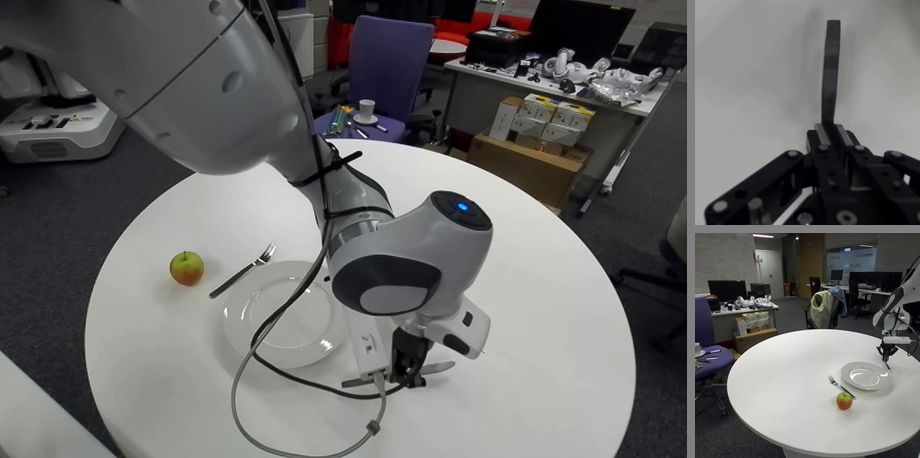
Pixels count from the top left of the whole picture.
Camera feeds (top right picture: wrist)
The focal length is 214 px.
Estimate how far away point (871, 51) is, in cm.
17.0
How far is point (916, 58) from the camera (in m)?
0.17
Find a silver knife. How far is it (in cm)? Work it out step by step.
Pixel: (831, 71)
Endpoints: (827, 124), (834, 20)
Size in pixels = √((834 - 827)² + (124 - 20)²) = 104 px
Actual size ≈ 7.7 cm
Depth = focal length × actual size / size in pixels = 214 × 7.7 / 104 = 15.8 cm
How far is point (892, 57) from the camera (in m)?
0.17
